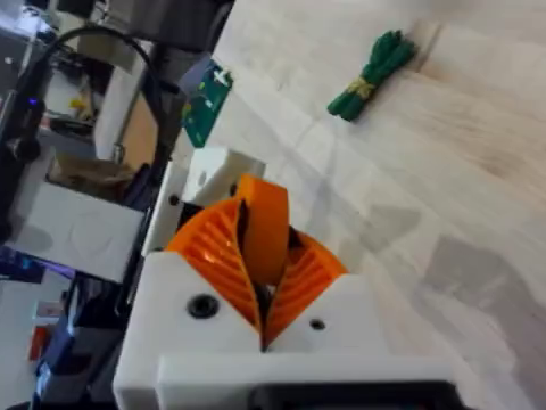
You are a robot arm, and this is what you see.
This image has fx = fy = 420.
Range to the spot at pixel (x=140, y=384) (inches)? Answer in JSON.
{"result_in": 4.3}
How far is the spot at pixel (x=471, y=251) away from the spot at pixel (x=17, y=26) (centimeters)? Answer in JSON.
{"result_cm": 559.8}
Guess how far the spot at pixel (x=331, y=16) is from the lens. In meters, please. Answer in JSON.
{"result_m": 0.533}
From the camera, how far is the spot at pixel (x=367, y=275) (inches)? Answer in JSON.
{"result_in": 15.0}
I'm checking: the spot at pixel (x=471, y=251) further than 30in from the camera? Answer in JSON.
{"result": false}
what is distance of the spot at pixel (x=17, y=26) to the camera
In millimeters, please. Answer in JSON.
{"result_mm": 4544}
